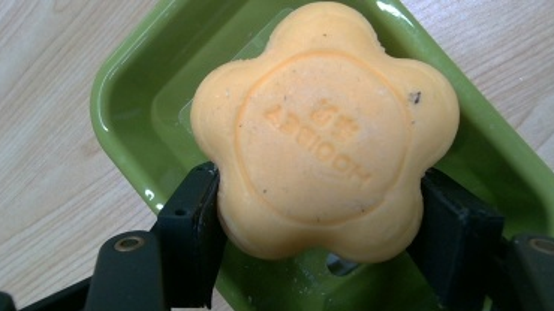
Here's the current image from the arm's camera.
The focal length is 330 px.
What does the flower-shaped soap @ (325, 117) measure across?
1: 2.7 cm
2: 5.6 cm
3: 1.3 cm
4: 0.6 cm
=> 2
